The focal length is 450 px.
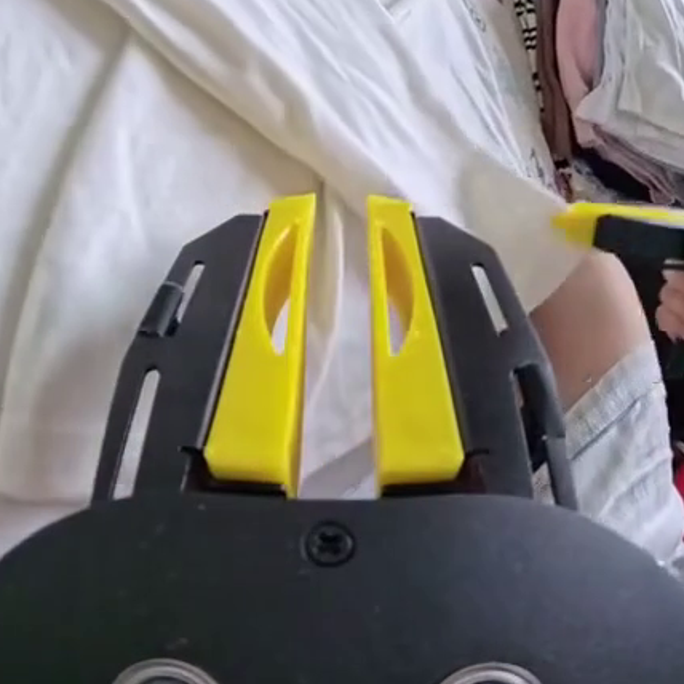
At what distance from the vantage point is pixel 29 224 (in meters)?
0.130

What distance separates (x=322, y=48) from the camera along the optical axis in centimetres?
21.8

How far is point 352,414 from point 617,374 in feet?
1.135

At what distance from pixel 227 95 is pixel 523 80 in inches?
21.48

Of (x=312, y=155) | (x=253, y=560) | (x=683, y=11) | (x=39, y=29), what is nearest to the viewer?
(x=253, y=560)

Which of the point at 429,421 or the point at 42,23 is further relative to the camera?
the point at 42,23

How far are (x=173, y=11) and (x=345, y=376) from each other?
19.7 cm

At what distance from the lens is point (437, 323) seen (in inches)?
3.45

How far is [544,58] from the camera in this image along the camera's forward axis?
22.03 inches

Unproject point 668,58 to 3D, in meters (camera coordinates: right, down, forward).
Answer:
(0.509, -0.382, 0.472)

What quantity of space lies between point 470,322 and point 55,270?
0.131 metres

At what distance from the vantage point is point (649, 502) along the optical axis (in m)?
0.377

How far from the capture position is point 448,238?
10.3 cm

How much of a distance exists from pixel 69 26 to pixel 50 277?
0.350 feet

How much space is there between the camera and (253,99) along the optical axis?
0.182 meters

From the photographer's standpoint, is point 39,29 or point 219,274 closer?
point 219,274

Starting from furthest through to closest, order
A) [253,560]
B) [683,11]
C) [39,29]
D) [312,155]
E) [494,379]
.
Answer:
[683,11] > [312,155] > [39,29] > [494,379] > [253,560]

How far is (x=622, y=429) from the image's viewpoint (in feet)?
1.354

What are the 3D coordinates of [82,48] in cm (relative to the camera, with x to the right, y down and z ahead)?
(-11.0, -11.1, 13.7)

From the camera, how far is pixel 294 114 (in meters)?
0.195

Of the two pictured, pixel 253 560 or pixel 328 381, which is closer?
pixel 253 560

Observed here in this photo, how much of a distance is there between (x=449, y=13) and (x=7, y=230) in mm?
459

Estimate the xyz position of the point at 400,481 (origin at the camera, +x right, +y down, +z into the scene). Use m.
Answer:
(0.009, 0.022, 0.072)
